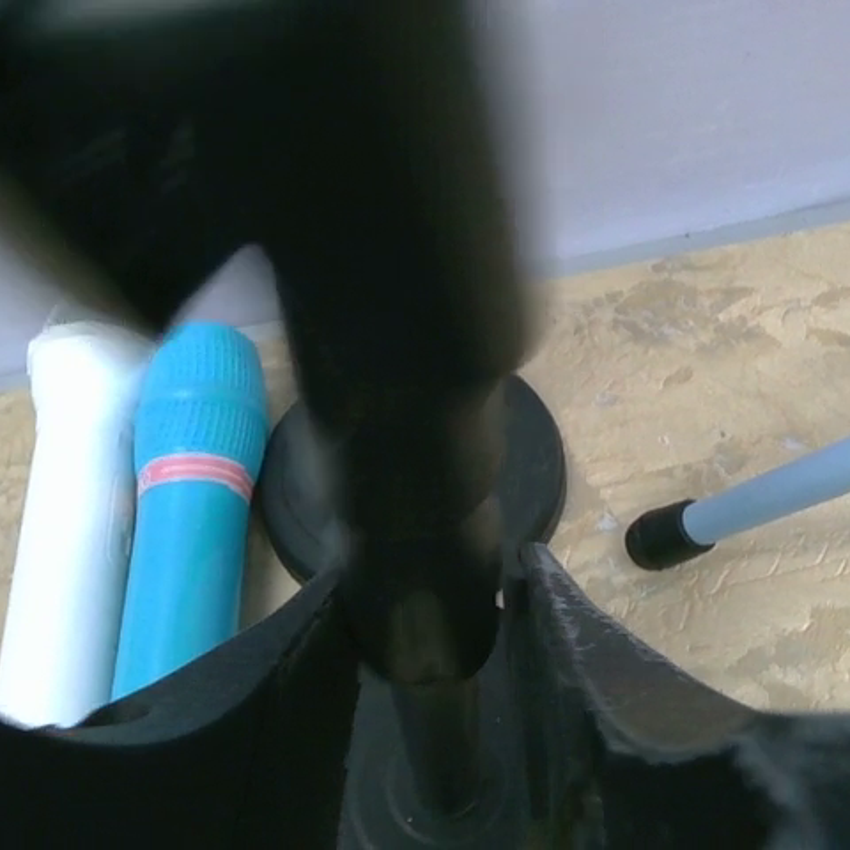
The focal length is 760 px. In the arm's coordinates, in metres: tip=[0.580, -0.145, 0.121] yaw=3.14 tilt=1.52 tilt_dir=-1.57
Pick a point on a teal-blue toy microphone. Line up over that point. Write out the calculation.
Teal-blue toy microphone: at (200, 406)
Spot straight below the gripper: (483, 712)
Gap right in the image: about -0.093 m
Gap up in the image: about 0.095 m
Image right, in the arm's axes = (cos(yaw), sin(yaw)) = (cos(3.14), sin(3.14)) = (-1.000, 0.002)
Image up, in the arm's axes = (-sin(yaw), cos(yaw)) = (-0.002, -1.000)
Move = gap right * image right + gap up * image up = -0.093 * (-1.000, 0.002) + 0.095 * (-0.002, -1.000) = (0.093, -0.095) m
New position = tip + move = (0.580, -0.145) + (0.093, -0.095) = (0.673, -0.240) m
Distance to move = sqrt(0.093^2 + (-0.095)^2) = 0.133 m
Lined up before the move (within 0.02 m)? 0.133 >= 0.02, so no
